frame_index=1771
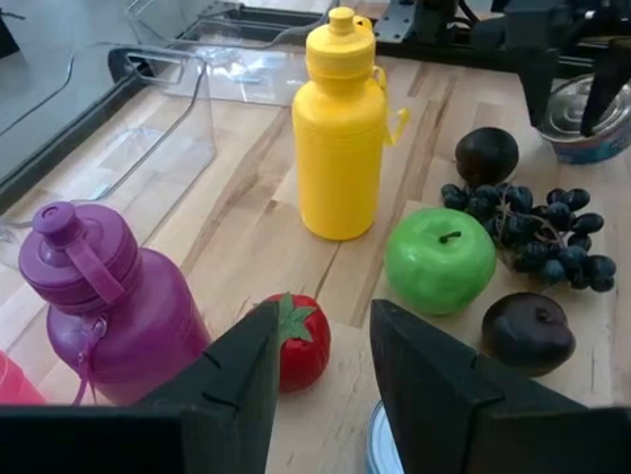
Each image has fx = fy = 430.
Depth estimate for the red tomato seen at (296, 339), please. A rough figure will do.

~0.27 metres

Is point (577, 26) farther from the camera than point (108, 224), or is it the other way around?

point (577, 26)

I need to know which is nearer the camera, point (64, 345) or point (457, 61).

point (64, 345)

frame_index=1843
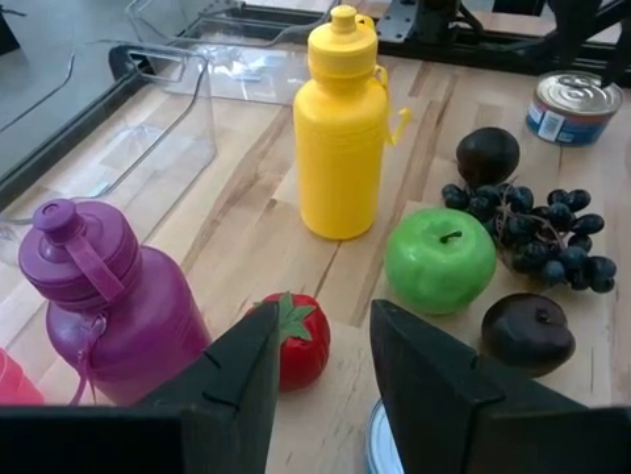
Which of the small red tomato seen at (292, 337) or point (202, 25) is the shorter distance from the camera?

the small red tomato seen at (292, 337)

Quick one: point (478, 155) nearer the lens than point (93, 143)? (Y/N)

Y

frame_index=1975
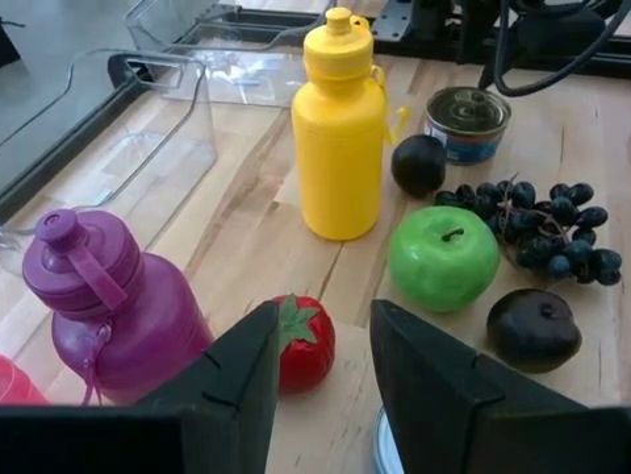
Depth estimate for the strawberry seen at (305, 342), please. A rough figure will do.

~0.27 metres

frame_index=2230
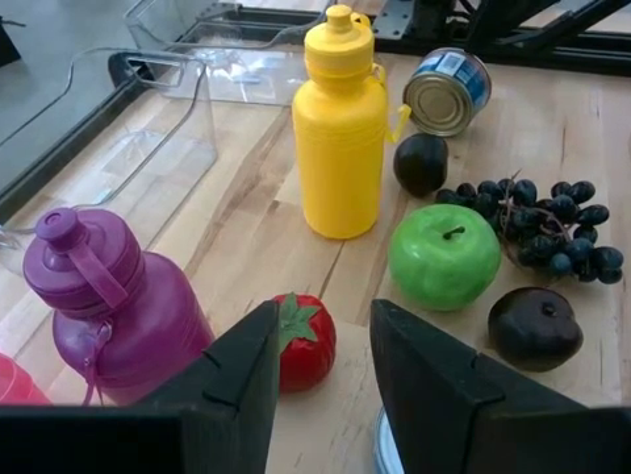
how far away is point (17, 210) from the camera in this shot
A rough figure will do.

~0.45 metres

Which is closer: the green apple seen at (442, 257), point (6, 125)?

the green apple seen at (442, 257)

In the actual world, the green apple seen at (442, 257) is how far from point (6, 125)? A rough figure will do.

~2.65 metres

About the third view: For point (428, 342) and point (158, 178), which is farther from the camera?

point (158, 178)

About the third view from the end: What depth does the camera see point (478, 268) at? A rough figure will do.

~0.31 metres

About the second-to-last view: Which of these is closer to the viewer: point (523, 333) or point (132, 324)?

point (132, 324)

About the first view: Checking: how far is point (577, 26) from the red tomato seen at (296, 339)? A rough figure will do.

~0.33 metres

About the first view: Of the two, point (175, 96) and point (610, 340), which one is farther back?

point (175, 96)

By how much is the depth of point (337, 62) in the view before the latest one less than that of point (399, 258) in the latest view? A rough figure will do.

0.04 metres

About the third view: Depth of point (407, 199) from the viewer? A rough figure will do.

~0.44 metres

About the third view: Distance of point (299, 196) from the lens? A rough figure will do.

~0.45 metres

